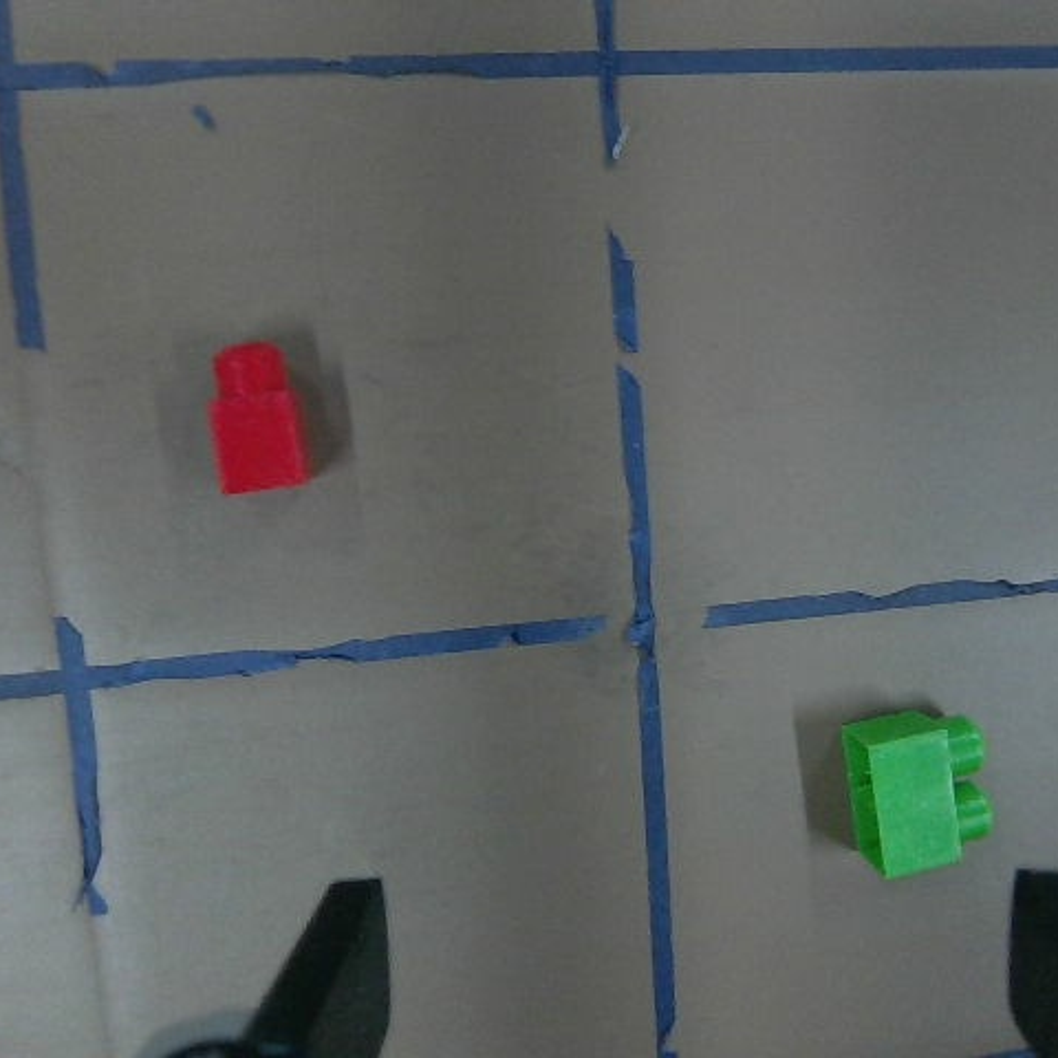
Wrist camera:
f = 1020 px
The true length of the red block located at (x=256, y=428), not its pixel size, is 5.7 cm.
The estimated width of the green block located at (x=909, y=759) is 5.6 cm.
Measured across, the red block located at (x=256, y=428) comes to 3.2 cm.
